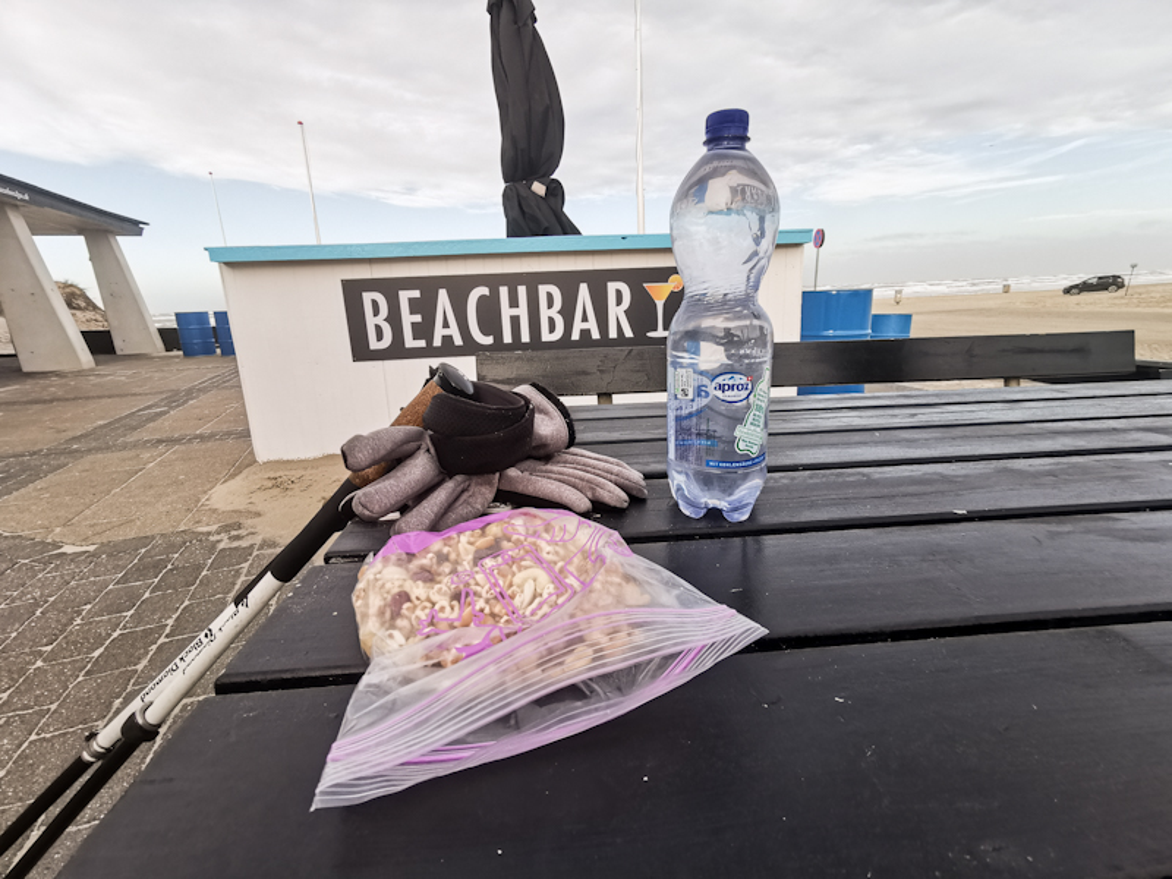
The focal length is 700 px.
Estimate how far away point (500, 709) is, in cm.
29.3
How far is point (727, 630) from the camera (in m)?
0.34
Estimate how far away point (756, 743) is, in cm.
29.3
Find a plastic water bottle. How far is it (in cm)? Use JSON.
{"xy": [721, 324], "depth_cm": 55.7}
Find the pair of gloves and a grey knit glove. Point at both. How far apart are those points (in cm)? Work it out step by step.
Pair of gloves: at (482, 459), depth ≈ 48.5 cm
Grey knit glove: at (413, 482), depth ≈ 48.2 cm
Offset across the image ≈ 5.0 cm
Depth offset = 48.5 - 48.2 = 0.3 cm
Distance = √(offset across the image² + depth offset²) = √(5.0² + 0.3²) = 5.0 cm
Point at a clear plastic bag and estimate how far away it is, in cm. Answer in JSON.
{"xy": [512, 646], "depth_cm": 30.9}
